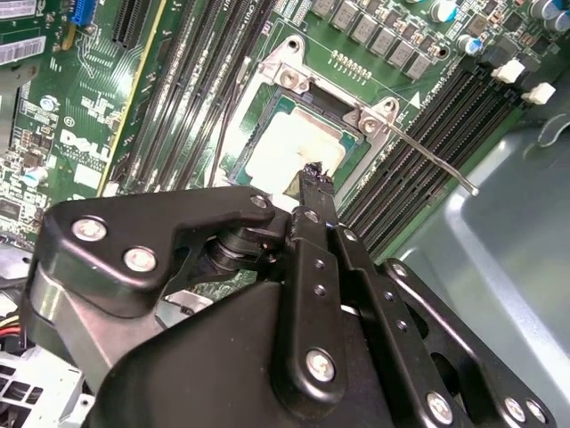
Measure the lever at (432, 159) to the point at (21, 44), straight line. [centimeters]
18.6
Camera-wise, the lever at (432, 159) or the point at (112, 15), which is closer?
point at (112, 15)
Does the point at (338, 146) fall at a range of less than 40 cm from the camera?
Yes.
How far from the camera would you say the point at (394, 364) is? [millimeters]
74
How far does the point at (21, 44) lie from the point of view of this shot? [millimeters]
122
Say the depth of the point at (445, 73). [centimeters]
16.7
